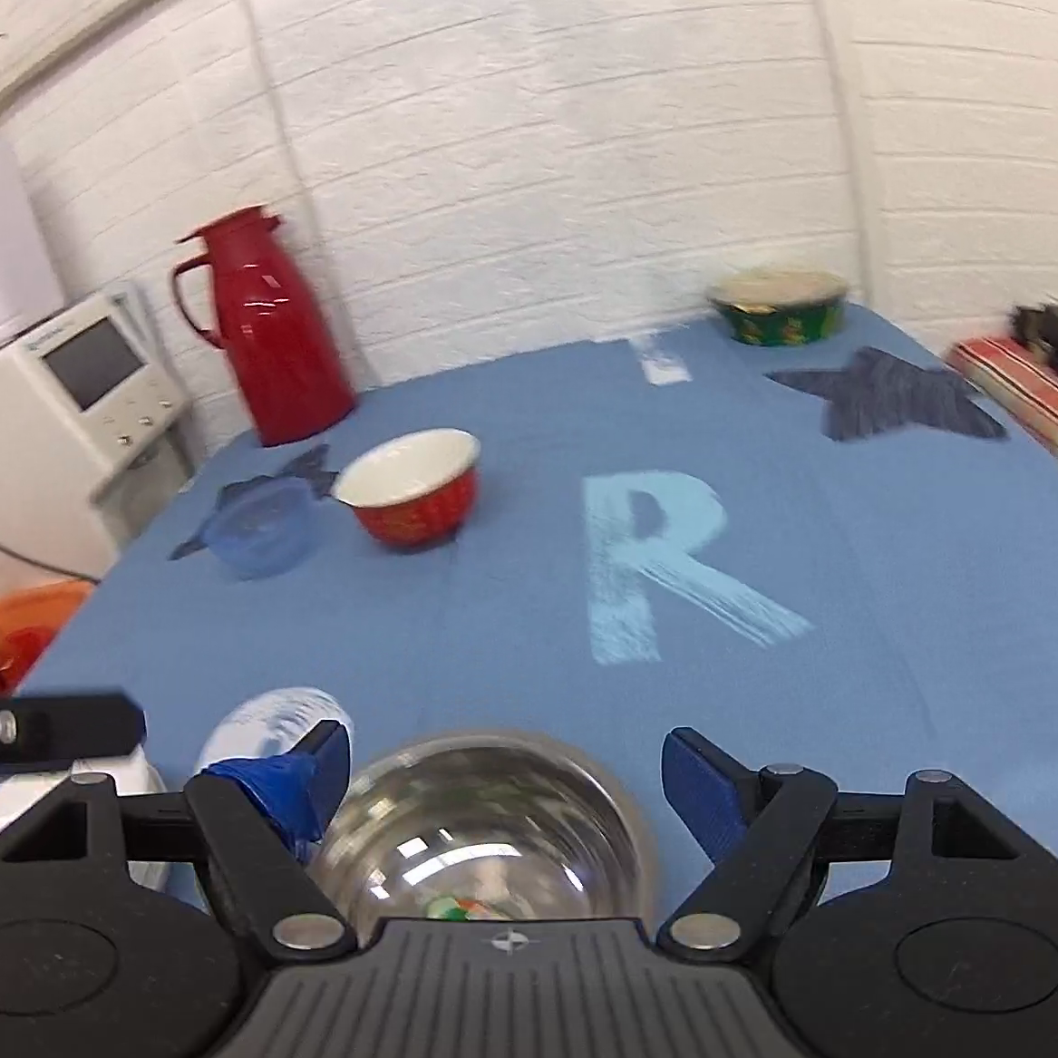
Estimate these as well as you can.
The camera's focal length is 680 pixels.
Prompt: What's the actual width across the red bowl located at <404, 512>? Use centimeters. Return JSON.
Response: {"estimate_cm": 9.0}

Prompt: Roughly how far is the red thermos jug located at <274, 335> from the red bowl located at <404, 512> in the actual scene? Use centimeters. Return JSON.
Response: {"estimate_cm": 42.7}

Prompt: Camera-wise, the red thermos jug located at <274, 335> or the red bowl located at <404, 512>, which is closer? Return JSON.
Response: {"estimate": "red bowl"}

Prompt: Give me the range from the camera to the blue plastic bowl located at <264, 545>. Use centimeters. Return JSON.
Response: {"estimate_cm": 50.3}

